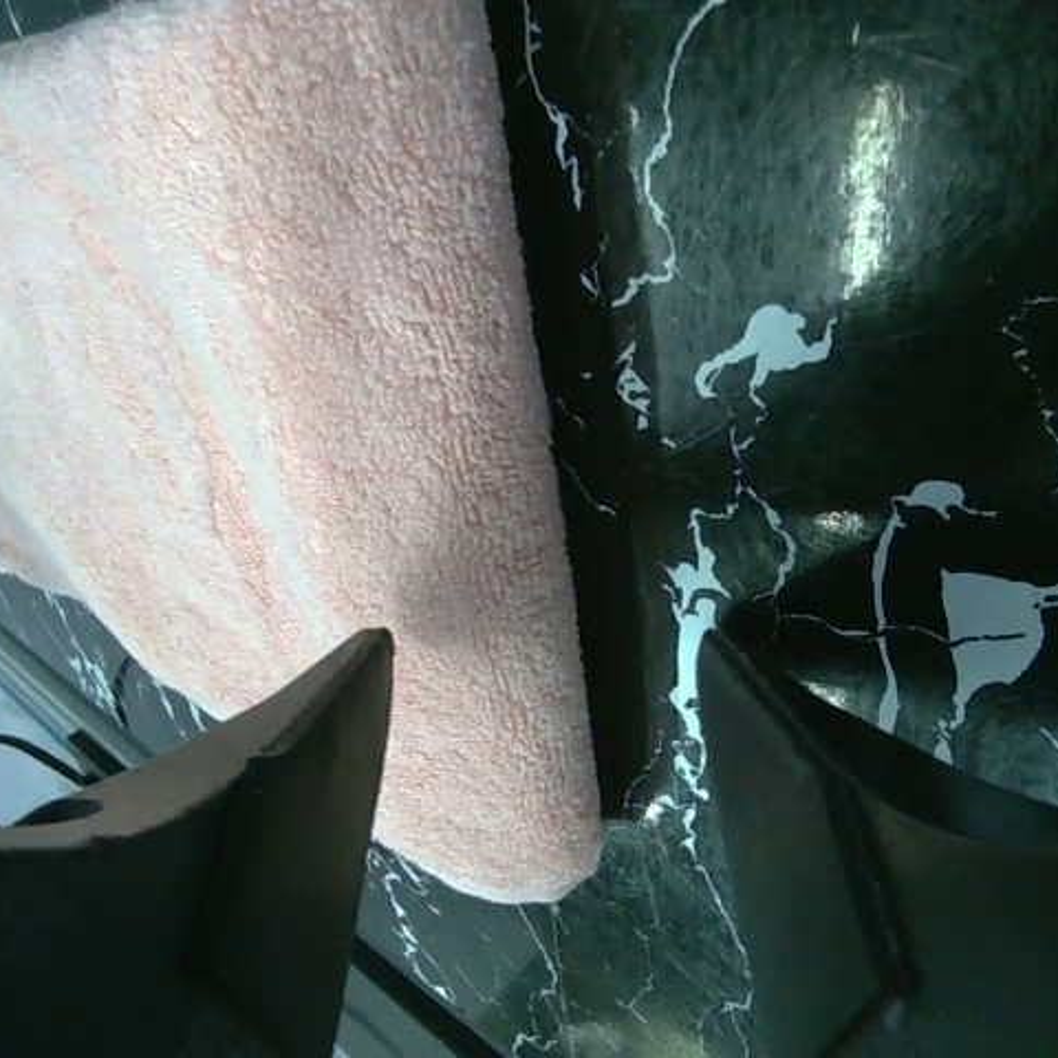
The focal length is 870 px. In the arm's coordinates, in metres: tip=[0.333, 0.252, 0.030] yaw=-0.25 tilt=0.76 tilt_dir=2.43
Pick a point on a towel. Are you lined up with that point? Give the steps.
Towel: at (195, 243)
Where the gripper would land, going straight down: (554, 641)
Gap right in the picture ≈ -0.058 m
Gap up in the picture ≈ 0.063 m
Picture right, in the arm's axes = (cos(yaw), sin(yaw)) = (cos(-0.25), sin(-0.25)) = (0.969, -0.247)
Picture up, in the arm's axes = (-sin(yaw), cos(yaw)) = (0.247, 0.969)
Move = gap right × picture right + gap up × picture up = -0.058 × (0.969, -0.247) + 0.063 × (0.247, 0.969) = (-0.041, 0.075) m
New position = tip + move = (0.333, 0.252) + (-0.041, 0.075) = (0.292, 0.327) m
Distance to move = √((-0.041)² + 0.075²) = 0.085 m
Lined up (within 0.02 m)? 0.085 ≥ 0.02, so no
